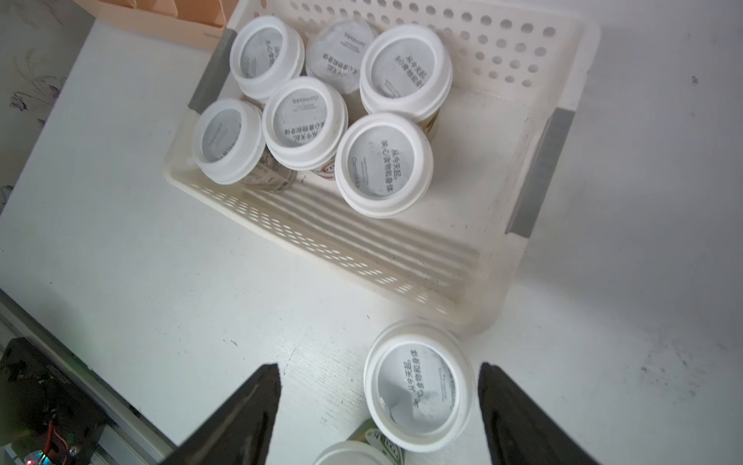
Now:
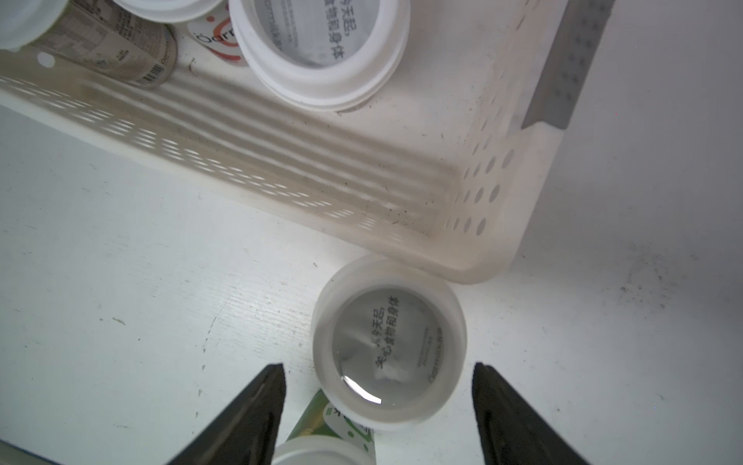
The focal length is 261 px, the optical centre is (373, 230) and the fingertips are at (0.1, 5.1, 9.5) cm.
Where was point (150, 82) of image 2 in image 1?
[279, 190]
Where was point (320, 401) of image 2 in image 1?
[365, 426]
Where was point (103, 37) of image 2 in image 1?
[265, 173]
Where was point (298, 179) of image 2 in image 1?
[362, 253]
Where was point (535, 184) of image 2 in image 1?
[510, 271]
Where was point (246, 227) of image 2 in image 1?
[322, 284]
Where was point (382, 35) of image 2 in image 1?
[416, 178]
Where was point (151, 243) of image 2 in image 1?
[262, 290]
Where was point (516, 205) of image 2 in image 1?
[498, 283]
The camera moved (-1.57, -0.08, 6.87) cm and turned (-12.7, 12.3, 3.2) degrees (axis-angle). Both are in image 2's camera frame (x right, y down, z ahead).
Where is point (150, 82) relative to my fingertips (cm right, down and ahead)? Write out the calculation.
Match in image 1: (279, 190)
Lens distortion: small
Corrected for the turn = (279, 190) rotated by (12.7, -12.3, -3.2) degrees = (196, 127)
Disparity in x = 196 - 150 = 46 px
Pixels from centre = 196 - 373 = -177 px
Depth = (focal length * move right - pixels from centre * move ahead) / disparity = (261 * (-1.57) - (-177) * 6.87) / 46 = (-409.77 - (-1215.99)) / 46 = 806.22 / 46 = 17.5 cm
Right of the camera ≈ -15.0 cm
Down from the camera ≈ -9.2 cm
From the fingertips = (right, down, depth) - fingertips = (-15.0, -9.2, 17.5) - (0.1, 5.1, 9.5) = (-15.1, -14.3, 8.0) cm
Would the fingertips close on that exact spot? no
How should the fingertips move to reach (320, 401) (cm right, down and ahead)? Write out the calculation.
Match in image 1: (365, 426)
Lens distortion: small
Corrected for the turn = (365, 426) rotated by (12.7, -12.3, -3.2) degrees = (321, 352)
Disparity in y = 352 - 401 = -49 px
Pixels from centre = 352 - 230 = 122 px
Depth = (focal length * move down - pixels from centre * move ahead) / disparity = (261 * (-0.08) - 122 * 6.87) / (-49) = (-20.88 - 838.14) / (-49) = -859.02 / (-49) = 17.5 cm
Right of the camera ≈ -3.6 cm
Down from the camera ≈ 10.7 cm
From the fingertips = (right, down, depth) - fingertips = (-3.6, 10.7, 17.5) - (0.1, 5.1, 9.5) = (-3.7, 5.6, 8.0) cm
Would the fingertips close on that exact spot? no
